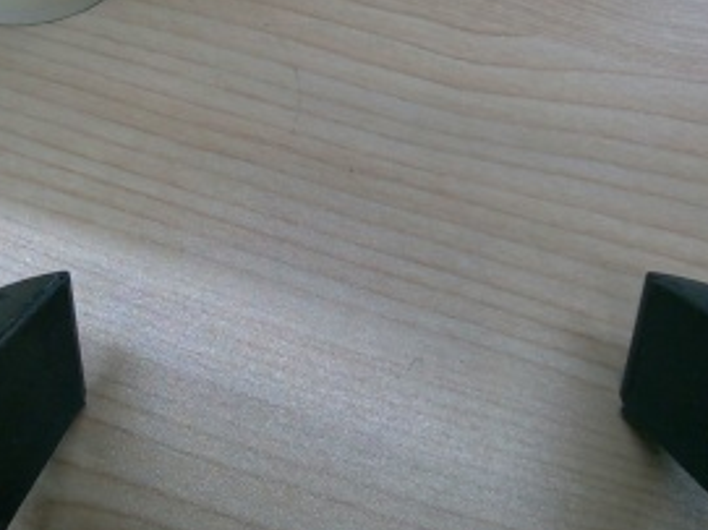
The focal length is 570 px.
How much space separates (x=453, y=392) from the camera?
97mm

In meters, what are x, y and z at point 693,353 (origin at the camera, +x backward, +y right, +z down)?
(-0.075, 0.042, 0.011)

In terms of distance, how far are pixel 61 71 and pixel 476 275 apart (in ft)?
0.326

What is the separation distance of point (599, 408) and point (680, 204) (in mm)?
47

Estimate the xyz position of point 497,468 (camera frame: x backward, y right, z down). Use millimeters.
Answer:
(-93, 22, 32)

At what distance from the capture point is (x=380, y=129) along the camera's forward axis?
120mm

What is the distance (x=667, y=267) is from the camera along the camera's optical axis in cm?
11.1

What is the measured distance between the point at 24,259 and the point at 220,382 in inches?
1.76

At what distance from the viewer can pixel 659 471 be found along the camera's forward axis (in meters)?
0.090

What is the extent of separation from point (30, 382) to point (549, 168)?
0.101m

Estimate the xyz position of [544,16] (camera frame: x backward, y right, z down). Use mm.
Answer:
(-138, 45, -59)

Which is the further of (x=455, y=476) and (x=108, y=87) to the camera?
(x=108, y=87)

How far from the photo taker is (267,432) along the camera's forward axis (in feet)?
0.301

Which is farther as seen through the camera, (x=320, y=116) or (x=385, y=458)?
(x=320, y=116)

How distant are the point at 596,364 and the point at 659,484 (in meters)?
0.020

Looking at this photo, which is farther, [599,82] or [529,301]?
[599,82]

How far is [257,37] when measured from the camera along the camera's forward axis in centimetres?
12.8

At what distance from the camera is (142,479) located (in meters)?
0.087

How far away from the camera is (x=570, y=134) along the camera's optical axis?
0.404 ft

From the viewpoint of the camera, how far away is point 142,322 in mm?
98
